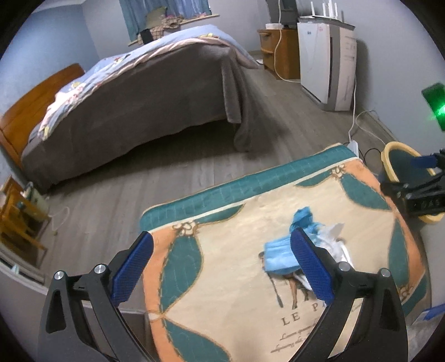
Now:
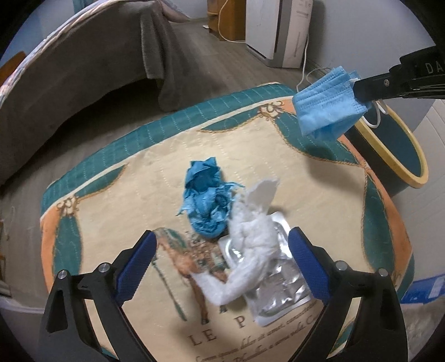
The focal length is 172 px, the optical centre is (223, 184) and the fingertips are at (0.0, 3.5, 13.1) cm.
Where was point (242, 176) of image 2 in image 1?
[323, 218]
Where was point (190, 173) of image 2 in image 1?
[297, 216]
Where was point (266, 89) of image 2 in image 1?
[333, 152]
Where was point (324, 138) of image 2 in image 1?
[371, 192]
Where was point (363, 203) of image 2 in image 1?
[390, 237]
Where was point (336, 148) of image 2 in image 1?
[377, 199]
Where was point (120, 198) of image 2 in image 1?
[240, 227]
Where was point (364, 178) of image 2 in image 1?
[393, 220]
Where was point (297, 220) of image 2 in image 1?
[350, 246]
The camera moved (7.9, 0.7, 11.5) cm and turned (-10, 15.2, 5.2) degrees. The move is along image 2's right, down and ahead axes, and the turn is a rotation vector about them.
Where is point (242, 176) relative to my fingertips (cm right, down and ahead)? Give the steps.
Match in image 1: (323, 218)
Lens distortion: too large to triangulate
Depth ≈ 19.0 cm
Right of the camera = (x - centre x) * depth / focal length = (242 - 223) * 19.0 / 172 = 2.1 cm
Down from the camera = (y - centre y) * depth / focal length = (176 - 184) * 19.0 / 172 = -0.9 cm
Offset = (right, down, depth) - fingertips = (2.1, -0.9, 19.0) - (0.0, 3.5, 13.1) = (2.1, -4.4, 5.9) cm
If I closed now, would that point be between the fingertips? no
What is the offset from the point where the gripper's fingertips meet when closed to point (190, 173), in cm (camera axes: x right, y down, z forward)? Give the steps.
Match in image 1: (297, 216)
Lens distortion: too large to triangulate
Depth ≈ 15.7 cm
Right of the camera = (x - centre x) * depth / focal length = (190 - 223) * 15.7 / 172 = -3.0 cm
Down from the camera = (y - centre y) * depth / focal length = (173 - 184) * 15.7 / 172 = -1.0 cm
Offset = (right, down, depth) - fingertips = (-3.0, -1.0, 15.7) - (0.0, 3.5, 13.1) = (-3.0, -4.5, 2.6) cm
If I closed now, would that point be between the fingertips? no
